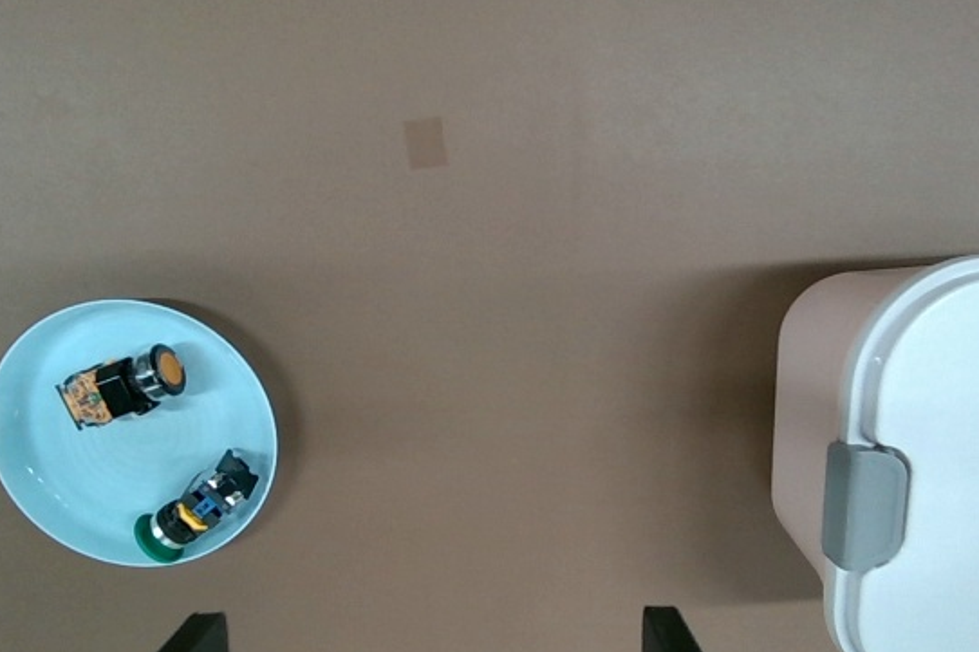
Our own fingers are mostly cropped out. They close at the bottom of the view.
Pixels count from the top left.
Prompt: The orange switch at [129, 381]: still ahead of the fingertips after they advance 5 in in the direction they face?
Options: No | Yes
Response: Yes

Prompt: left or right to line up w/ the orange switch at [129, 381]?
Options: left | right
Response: left

